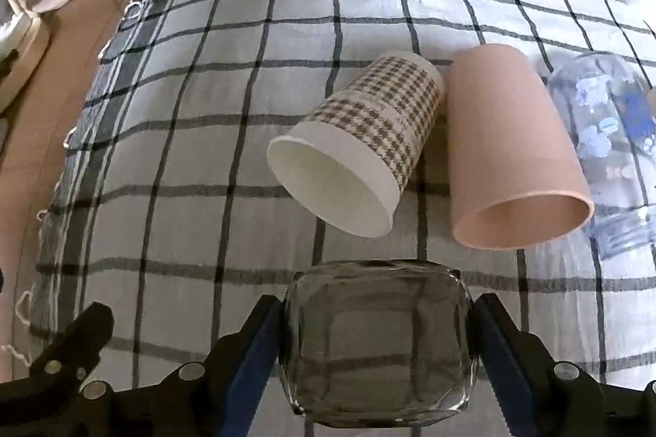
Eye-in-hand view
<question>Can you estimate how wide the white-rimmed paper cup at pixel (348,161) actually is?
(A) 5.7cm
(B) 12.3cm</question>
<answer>A</answer>
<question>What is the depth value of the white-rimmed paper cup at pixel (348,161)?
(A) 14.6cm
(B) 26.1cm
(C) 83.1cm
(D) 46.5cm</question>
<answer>A</answer>
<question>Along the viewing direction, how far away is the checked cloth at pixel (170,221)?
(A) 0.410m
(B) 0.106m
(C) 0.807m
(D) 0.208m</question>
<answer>D</answer>
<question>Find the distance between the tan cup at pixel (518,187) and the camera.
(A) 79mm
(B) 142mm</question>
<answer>B</answer>
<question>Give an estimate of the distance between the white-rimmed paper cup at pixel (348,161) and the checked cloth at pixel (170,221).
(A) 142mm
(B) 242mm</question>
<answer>A</answer>
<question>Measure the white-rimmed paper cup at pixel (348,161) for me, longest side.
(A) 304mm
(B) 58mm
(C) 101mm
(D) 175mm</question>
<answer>C</answer>
